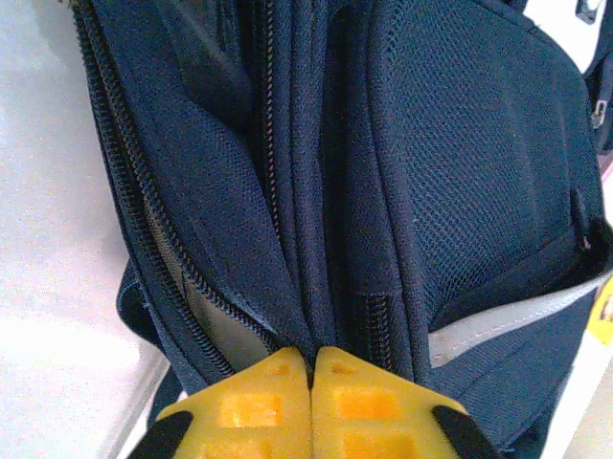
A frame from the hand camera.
Q: Using depth, how far is the surface at [190, 229] from the surface at [599, 296] in centimeters?
A: 54.8
Q: depth of the surface at [599, 296]
Give it in centimeters.
A: 46.3
Q: If I'm looking through this camera, how far away is the surface at [190, 229] in centimeters?
A: 8.8
Q: Which has more distance from the camera: the surface at [178, 301] or the surface at [103, 18]?
A: surface at [178, 301]
Q: Please give distance of the surface at [351, 106] from the surface at [178, 301]. Give it in centimeters.
A: 7.0
Q: distance from camera to the surface at [261, 23] in centimeters?
A: 8.4
